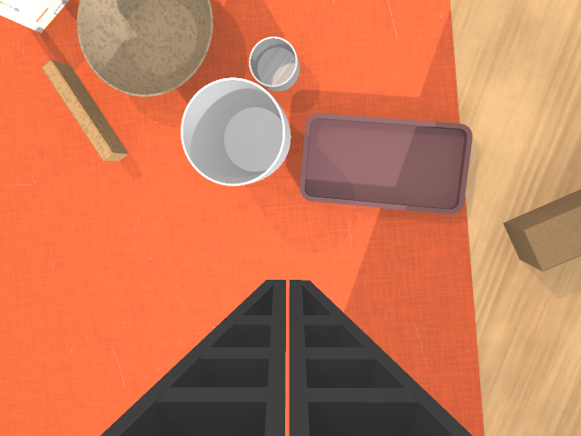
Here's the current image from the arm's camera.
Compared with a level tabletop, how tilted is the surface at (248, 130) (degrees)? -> 0°
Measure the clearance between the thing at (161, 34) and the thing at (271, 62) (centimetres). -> 2.5cm
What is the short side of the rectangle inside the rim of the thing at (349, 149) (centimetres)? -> 5.1cm
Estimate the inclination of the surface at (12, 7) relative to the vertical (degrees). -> 0°
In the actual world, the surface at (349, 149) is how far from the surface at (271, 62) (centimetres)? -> 7.8cm
